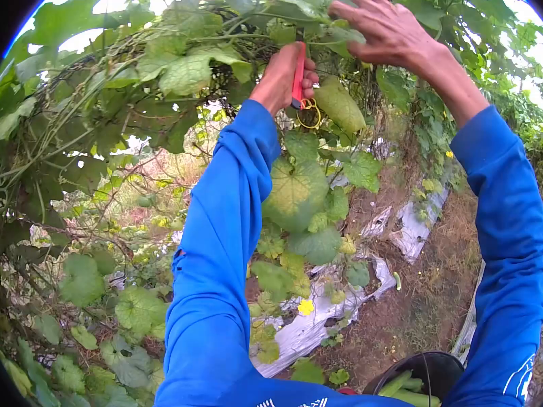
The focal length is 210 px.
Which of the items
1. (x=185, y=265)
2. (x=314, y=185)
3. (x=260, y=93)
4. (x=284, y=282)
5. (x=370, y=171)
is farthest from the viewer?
(x=370, y=171)

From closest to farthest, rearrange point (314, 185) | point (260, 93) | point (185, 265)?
point (185, 265) < point (260, 93) < point (314, 185)

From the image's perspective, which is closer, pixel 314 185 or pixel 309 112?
pixel 314 185

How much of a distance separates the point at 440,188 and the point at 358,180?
2051mm

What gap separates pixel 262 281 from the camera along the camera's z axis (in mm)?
497

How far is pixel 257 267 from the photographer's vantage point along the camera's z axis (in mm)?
541

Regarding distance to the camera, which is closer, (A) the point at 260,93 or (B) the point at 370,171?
(A) the point at 260,93

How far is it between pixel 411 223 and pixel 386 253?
50.5cm

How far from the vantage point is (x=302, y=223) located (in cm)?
44.6

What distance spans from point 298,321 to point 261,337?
1.228 ft

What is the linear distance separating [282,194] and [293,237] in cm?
14.9

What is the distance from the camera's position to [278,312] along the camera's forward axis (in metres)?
0.92

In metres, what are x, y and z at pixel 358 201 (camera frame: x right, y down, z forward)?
(0.393, -0.014, 0.888)

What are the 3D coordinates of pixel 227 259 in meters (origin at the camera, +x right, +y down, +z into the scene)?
(-0.049, 0.060, 0.219)

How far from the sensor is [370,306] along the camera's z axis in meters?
1.38

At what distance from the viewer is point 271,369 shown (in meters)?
1.01

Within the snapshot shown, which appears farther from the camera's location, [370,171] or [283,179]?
[370,171]

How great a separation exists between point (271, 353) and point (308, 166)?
120.0cm

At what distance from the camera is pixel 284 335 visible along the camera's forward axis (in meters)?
1.20

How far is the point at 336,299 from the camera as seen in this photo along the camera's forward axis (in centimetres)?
129.0

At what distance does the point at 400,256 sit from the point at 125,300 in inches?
81.79

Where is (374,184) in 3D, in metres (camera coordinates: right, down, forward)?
(0.288, -0.057, 0.533)

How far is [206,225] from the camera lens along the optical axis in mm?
218
